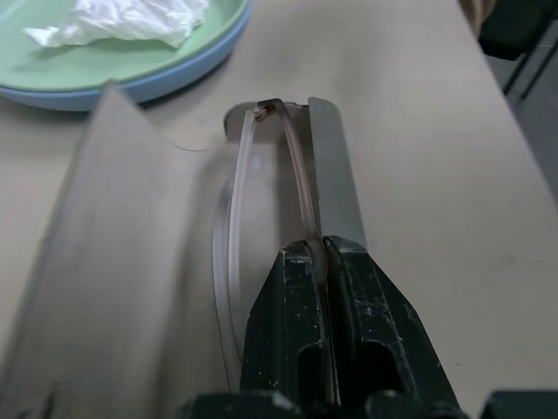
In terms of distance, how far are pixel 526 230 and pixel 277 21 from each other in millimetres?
205

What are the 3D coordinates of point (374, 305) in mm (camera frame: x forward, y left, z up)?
(67, -18, -18)

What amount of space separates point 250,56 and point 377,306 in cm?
19.7

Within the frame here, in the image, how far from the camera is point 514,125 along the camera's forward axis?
18.2 cm

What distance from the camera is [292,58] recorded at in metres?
0.216

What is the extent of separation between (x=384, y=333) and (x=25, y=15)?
321 mm

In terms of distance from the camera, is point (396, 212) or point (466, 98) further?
point (466, 98)

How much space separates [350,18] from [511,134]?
0.137m

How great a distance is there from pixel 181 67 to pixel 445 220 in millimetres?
155

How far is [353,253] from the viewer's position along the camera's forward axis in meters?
0.084

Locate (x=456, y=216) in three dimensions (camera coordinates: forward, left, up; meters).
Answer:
(0.151, -0.078, -0.002)

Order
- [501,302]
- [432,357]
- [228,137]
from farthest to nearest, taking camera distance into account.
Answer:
1. [228,137]
2. [501,302]
3. [432,357]

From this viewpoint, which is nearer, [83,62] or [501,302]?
[501,302]

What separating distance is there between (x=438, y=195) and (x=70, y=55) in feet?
0.795

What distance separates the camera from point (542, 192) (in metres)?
0.157

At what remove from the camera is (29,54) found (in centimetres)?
22.5

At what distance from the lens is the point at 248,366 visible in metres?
0.061

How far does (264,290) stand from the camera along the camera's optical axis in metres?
0.076

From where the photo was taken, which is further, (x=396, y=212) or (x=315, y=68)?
(x=315, y=68)

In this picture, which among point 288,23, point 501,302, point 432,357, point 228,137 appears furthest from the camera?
point 288,23

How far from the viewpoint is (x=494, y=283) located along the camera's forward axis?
0.134 meters

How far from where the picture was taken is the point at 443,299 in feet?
0.426

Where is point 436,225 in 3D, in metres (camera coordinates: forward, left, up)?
(0.148, -0.067, -0.006)
